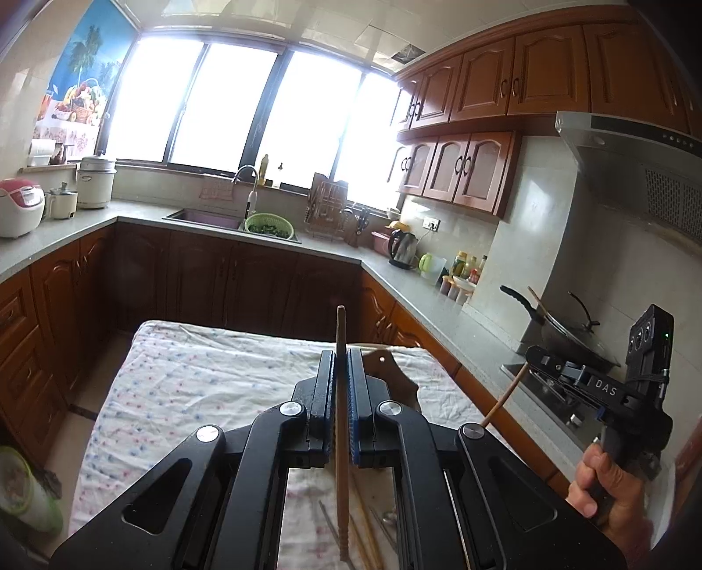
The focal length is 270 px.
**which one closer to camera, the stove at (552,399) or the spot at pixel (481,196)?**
the stove at (552,399)

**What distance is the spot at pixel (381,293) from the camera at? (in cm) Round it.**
about 127 cm

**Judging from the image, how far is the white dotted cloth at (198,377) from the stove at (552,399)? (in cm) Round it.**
about 90 cm

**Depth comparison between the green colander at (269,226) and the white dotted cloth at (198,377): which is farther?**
the green colander

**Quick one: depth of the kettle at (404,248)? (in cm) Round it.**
about 164 cm

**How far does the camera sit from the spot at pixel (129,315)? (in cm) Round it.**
about 126 cm

